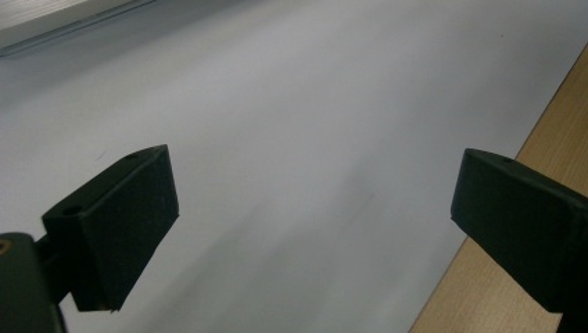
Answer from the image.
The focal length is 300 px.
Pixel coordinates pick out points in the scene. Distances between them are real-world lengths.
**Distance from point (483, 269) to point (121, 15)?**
About 26.2 cm.

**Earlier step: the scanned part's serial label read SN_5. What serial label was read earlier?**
SN_5

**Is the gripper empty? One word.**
Yes

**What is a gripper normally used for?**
It is used to grasp, hold and move objects.

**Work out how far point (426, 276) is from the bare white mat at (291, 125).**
About 9.8 cm.

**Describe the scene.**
Two dark gripper fingers reach in from the left and right over a plain, pale grey-white surface. A strip of light brown, wood-like material runs along the right side, and a pale edge crosses the top left corner. Nothing is held between the fingers.

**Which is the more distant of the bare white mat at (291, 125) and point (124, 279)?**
The bare white mat at (291, 125).

